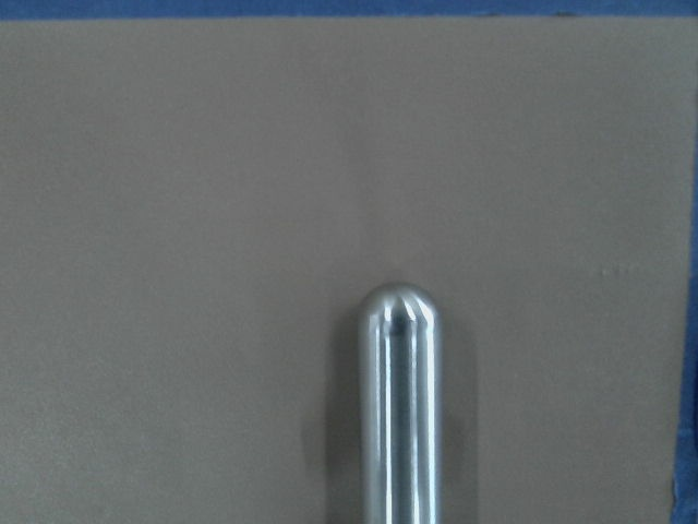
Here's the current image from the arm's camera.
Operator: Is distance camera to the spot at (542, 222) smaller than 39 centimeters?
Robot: Yep
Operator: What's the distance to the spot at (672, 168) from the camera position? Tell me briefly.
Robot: Looks like 15.7 centimeters.
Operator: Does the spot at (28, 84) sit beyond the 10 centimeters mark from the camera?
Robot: Yep
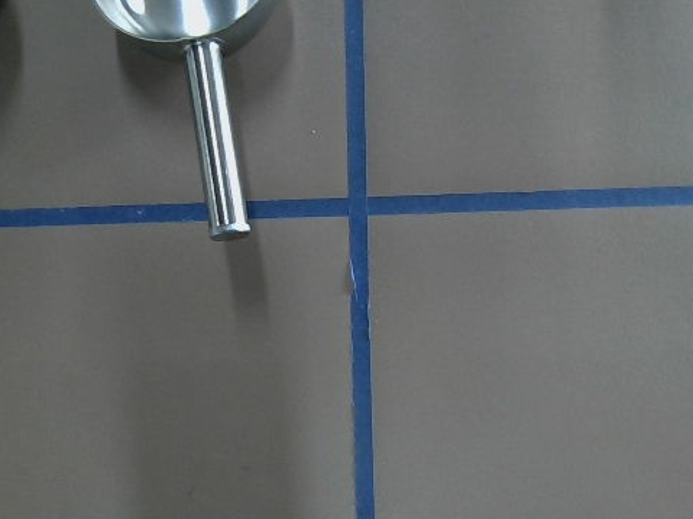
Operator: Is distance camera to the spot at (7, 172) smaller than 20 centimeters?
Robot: Nope
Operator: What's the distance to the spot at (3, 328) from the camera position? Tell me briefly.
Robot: Looks like 36.3 centimeters.
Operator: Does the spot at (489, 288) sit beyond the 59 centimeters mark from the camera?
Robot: Nope
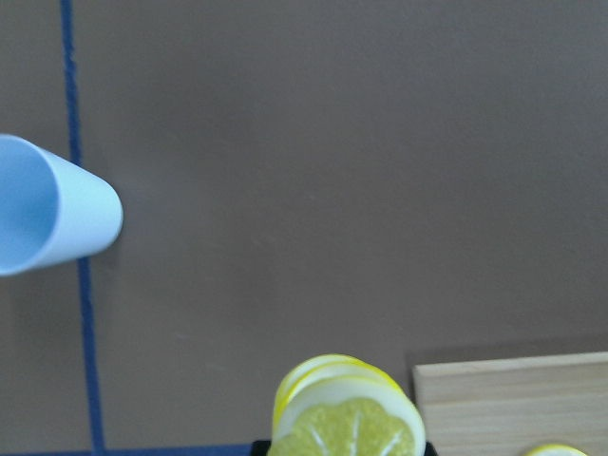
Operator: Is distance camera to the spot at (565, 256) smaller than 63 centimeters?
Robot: Yep
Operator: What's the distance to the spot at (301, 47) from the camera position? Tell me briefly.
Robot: Looks like 31.3 centimeters.
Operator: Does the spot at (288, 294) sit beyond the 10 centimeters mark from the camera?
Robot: Yep
